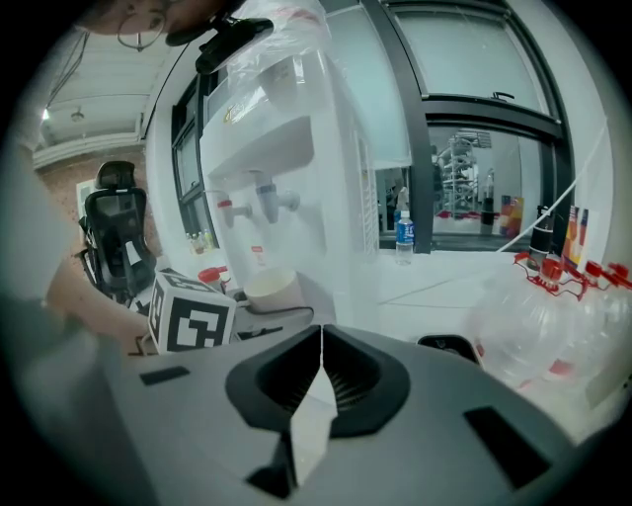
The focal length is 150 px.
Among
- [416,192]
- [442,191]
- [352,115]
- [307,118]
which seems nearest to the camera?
[307,118]

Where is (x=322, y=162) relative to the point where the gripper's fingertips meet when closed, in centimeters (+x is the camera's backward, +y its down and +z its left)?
(-3.5, -14.4, -1.0)

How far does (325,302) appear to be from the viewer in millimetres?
241

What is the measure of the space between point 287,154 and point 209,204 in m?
0.206

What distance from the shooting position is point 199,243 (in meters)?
1.244

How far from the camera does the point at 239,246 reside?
29.2 centimetres

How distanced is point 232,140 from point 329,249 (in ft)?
0.709

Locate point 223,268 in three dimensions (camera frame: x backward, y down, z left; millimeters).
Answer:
(-476, 63, 340)

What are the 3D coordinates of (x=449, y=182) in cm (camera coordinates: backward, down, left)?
(-59.8, -35.9, -68.6)

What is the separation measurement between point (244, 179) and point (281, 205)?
98mm

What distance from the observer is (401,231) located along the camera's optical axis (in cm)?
49.7

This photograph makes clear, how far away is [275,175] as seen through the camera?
20.1 centimetres

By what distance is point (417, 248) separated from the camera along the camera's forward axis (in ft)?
1.961

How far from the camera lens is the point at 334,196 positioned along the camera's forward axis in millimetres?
149

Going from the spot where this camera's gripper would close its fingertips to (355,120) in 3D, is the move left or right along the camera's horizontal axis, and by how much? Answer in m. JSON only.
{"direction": "right", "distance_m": 0.066}

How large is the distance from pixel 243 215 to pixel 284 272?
137 mm

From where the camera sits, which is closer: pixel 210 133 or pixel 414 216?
pixel 210 133

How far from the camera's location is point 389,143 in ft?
1.861

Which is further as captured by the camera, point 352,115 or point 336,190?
point 352,115

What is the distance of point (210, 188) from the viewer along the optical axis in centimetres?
24.5

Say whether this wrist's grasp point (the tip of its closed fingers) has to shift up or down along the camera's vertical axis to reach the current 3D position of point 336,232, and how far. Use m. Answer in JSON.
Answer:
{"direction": "up", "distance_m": 0.072}

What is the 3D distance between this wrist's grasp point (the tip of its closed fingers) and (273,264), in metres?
0.182

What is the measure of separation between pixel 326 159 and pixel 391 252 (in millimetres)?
625

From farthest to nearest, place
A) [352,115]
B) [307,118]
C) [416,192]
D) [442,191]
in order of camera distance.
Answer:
[442,191] > [416,192] > [352,115] > [307,118]

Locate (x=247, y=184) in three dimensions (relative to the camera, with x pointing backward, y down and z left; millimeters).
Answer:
(-230, -114, 124)

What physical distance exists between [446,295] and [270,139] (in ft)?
1.800

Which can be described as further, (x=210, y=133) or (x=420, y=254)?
(x=420, y=254)
